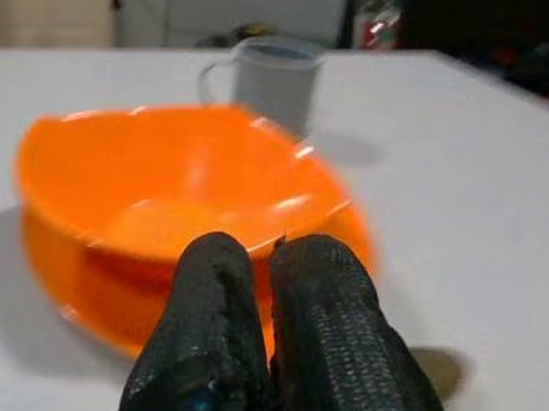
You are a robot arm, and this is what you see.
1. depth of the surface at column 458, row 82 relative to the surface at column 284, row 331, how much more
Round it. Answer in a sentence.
Seen from the camera, the surface at column 458, row 82 lies further off than the surface at column 284, row 331 by about 32 inches.
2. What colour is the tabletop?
The tabletop is white.
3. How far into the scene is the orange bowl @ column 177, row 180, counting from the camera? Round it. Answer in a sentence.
The camera is separated from the orange bowl @ column 177, row 180 by 15 inches.
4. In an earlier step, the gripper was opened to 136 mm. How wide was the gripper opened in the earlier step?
The gripper was opened to 136 mm.
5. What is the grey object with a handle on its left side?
It is a mug.
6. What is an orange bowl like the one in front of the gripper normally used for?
It is normally used for holding or serving food.
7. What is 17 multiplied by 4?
17 multiplied by 4 is 68.
